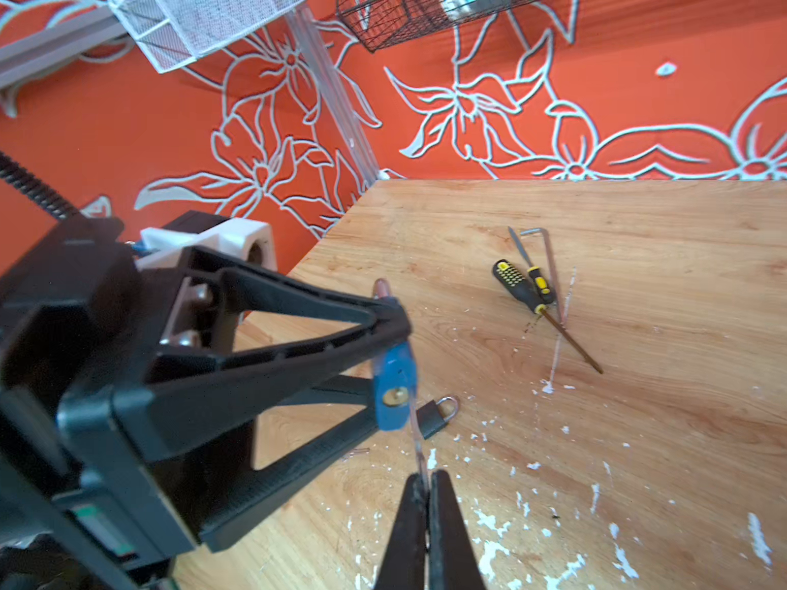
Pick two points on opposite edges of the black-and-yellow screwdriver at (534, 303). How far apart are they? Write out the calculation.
True span ≈ 18.5 cm
Opposite edges: (495, 262), (602, 373)
Span in the image = √((602 - 495)² + (373 - 262)²) = 154 px
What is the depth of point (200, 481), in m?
0.112
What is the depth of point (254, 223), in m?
0.185
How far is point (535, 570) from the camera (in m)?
0.270
